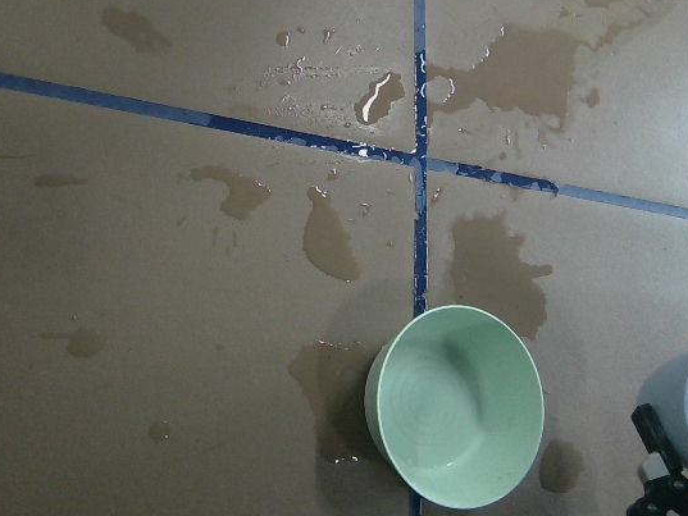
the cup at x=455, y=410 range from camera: 40.8 centimetres
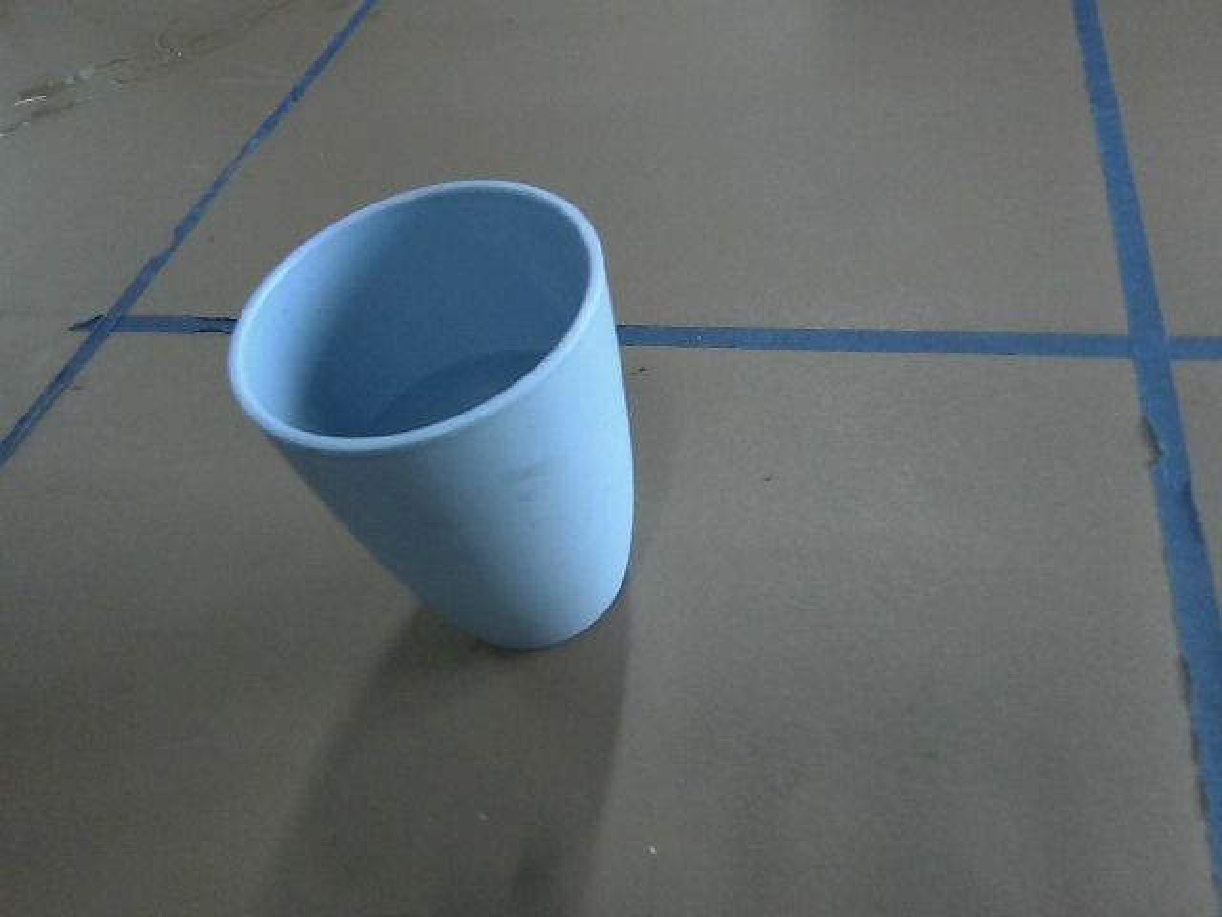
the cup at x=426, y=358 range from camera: 23.4 centimetres
